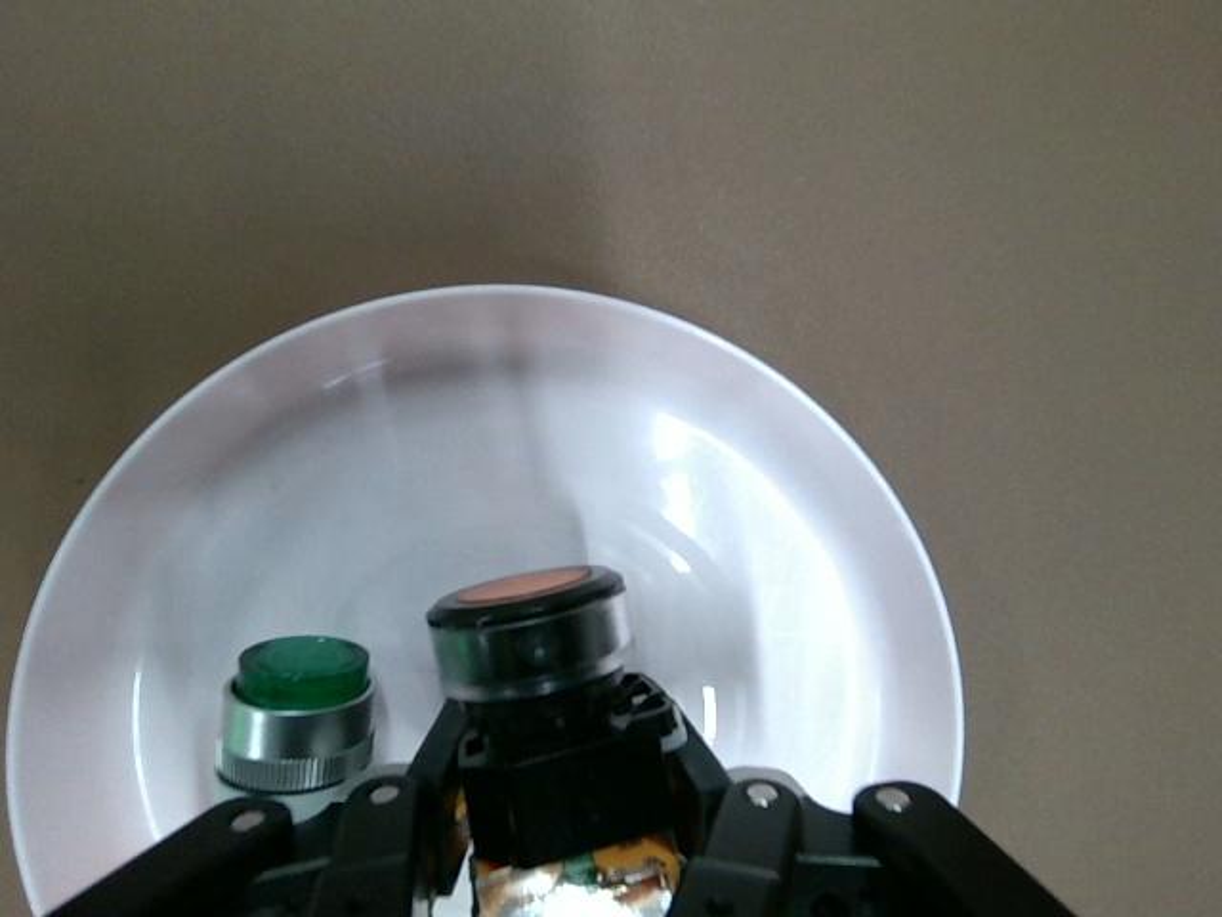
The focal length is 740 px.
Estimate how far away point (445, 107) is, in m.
0.149
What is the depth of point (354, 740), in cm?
12.7
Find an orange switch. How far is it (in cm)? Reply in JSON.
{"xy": [531, 640], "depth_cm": 11.5}
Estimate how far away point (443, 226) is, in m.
0.150
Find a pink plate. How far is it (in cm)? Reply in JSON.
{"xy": [764, 497], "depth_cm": 15.3}
